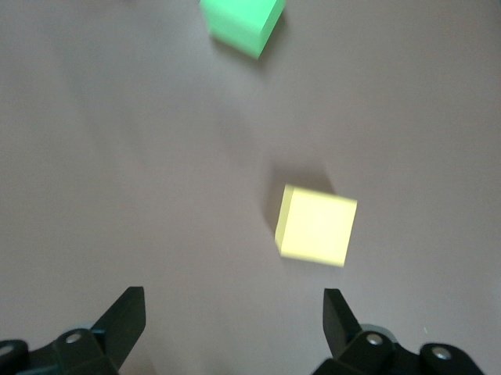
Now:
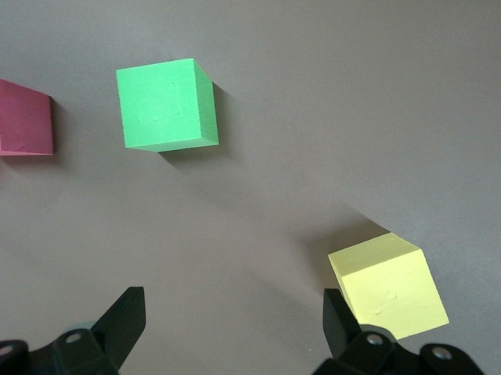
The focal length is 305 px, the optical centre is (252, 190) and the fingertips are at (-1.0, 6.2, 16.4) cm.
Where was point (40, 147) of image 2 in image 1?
out of view
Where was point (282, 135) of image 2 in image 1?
[307, 79]
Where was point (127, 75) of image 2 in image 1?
out of view
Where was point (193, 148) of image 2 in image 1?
[238, 50]
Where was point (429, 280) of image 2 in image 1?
[348, 233]
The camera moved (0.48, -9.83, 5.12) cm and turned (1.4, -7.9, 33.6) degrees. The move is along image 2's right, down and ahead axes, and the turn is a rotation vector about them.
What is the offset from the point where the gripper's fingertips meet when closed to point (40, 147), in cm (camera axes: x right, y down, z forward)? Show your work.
Match in image 1: out of view, so can't triangulate
Depth ≈ 28.6 cm
Right of the camera ≈ -20.2 cm
Down from the camera ≈ -4.2 cm
From the fingertips = (right, down, depth) − fingertips = (-20.2, -4.2, 28.6) − (-1.0, 6.2, 16.4) = (-19.2, -10.4, 12.2) cm
Would the fingertips close on that exact spot? no
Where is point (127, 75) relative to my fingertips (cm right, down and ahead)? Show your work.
Match in image 1: out of view, so can't triangulate
Depth ≈ 23.0 cm
Right of the camera ≈ -9.6 cm
Down from the camera ≈ -8.8 cm
From the fingertips = (right, down, depth) − fingertips = (-9.6, -8.8, 23.0) − (-1.0, 6.2, 16.4) = (-8.6, -15.0, 6.6) cm
Would the fingertips close on that exact spot? no
